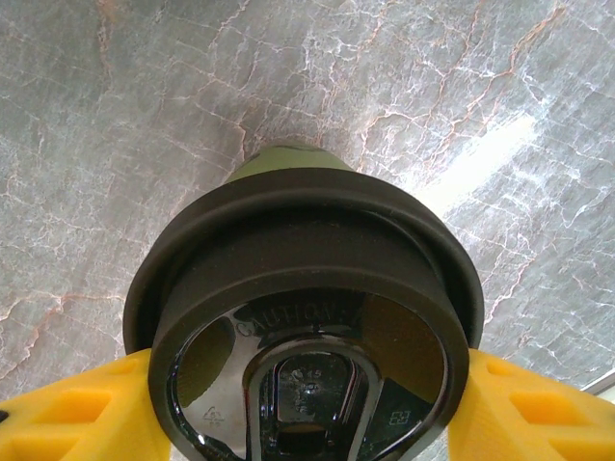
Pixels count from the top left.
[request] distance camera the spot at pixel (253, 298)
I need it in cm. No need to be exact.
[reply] I'd estimate 7 cm.
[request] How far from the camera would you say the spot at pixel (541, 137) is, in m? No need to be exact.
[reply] The camera is 0.19 m from the spot at pixel (541, 137).
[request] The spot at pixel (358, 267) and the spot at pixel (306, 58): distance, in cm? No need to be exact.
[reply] Roughly 13 cm in a straight line.
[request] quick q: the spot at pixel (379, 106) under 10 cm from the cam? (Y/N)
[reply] N
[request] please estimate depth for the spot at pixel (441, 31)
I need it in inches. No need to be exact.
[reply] Estimated at 7 in.
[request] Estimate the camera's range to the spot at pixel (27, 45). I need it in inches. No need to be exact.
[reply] 6 in, roughly.
